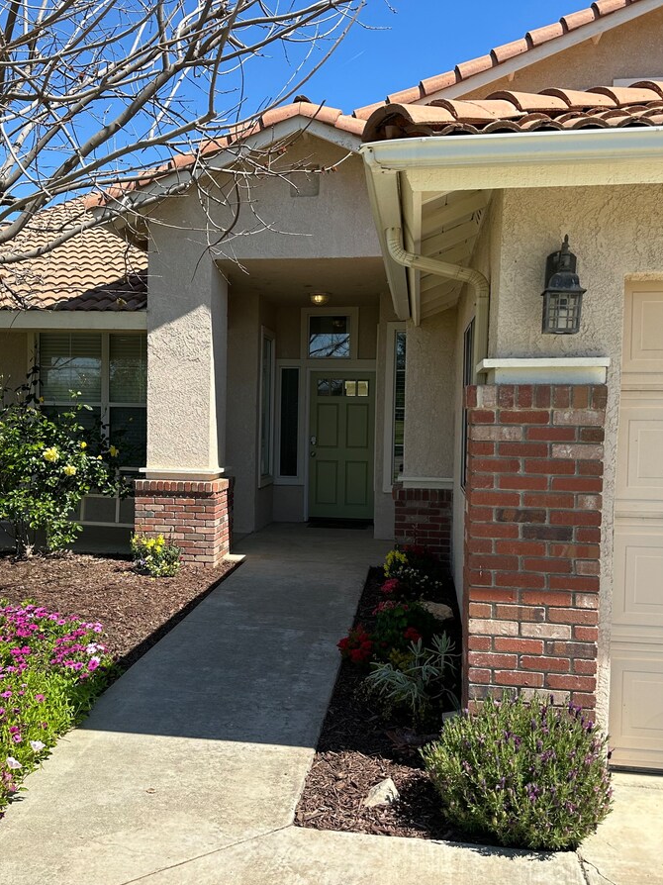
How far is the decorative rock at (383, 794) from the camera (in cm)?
374.2
